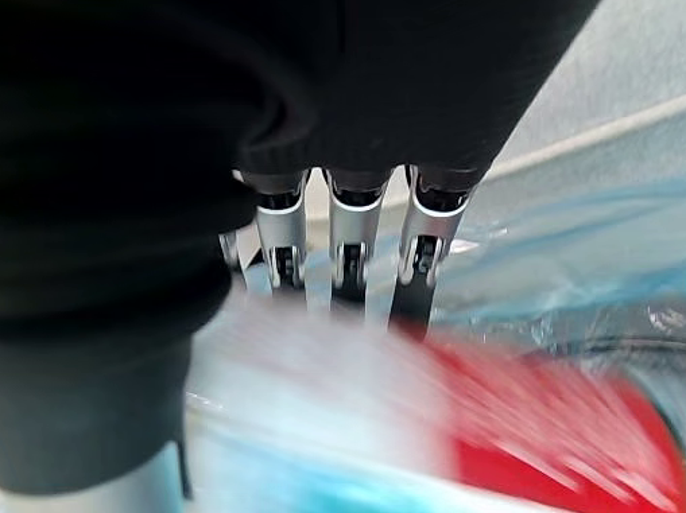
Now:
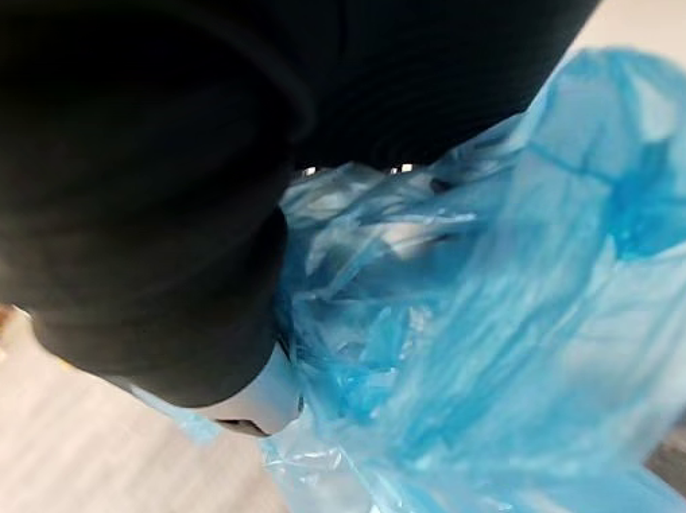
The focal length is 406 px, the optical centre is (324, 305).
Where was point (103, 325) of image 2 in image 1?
on the gripper
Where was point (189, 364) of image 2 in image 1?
on the gripper
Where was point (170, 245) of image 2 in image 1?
on the gripper
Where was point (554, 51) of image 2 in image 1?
on the gripper
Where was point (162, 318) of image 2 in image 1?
on the gripper
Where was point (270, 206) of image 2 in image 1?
on the gripper
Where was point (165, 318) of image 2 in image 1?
on the gripper
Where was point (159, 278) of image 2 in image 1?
on the gripper
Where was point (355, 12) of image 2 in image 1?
on the gripper
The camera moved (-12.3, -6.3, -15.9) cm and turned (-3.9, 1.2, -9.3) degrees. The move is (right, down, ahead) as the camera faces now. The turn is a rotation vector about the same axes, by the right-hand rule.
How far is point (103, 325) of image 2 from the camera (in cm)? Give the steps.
Same point in image 1: it moves with the camera, so can't triangulate
Estimated depth: about 7.2 cm
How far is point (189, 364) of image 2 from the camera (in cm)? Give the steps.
Same point in image 1: it moves with the camera, so can't triangulate
Estimated depth: about 8.3 cm
